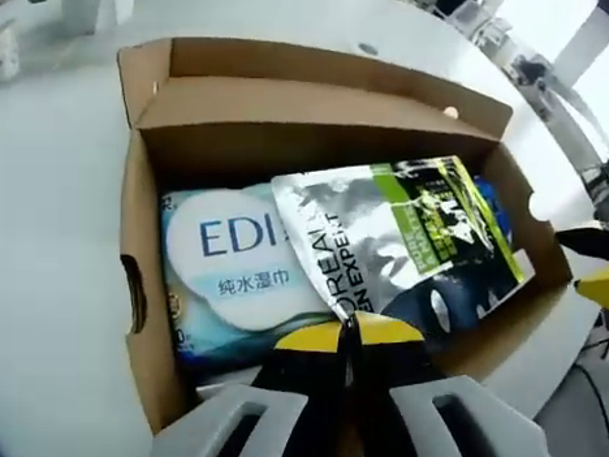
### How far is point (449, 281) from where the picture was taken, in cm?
14.2 centimetres

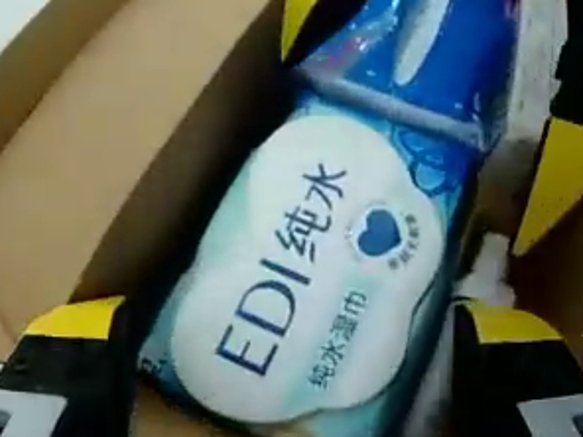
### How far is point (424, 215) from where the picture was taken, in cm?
13.8 centimetres

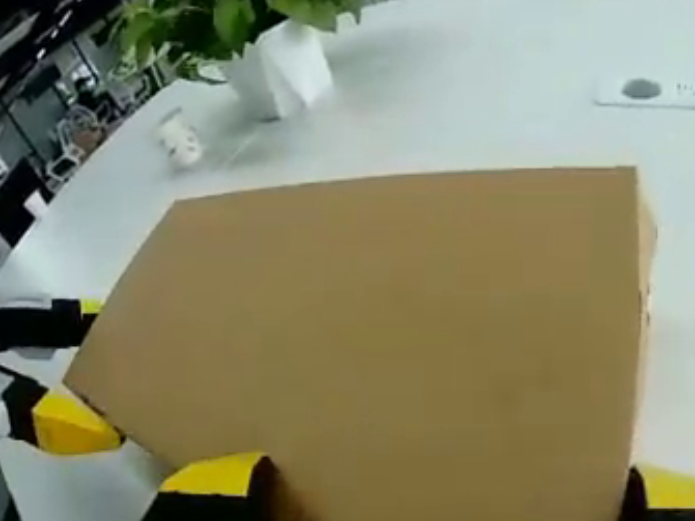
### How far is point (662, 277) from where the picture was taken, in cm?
19.6 centimetres

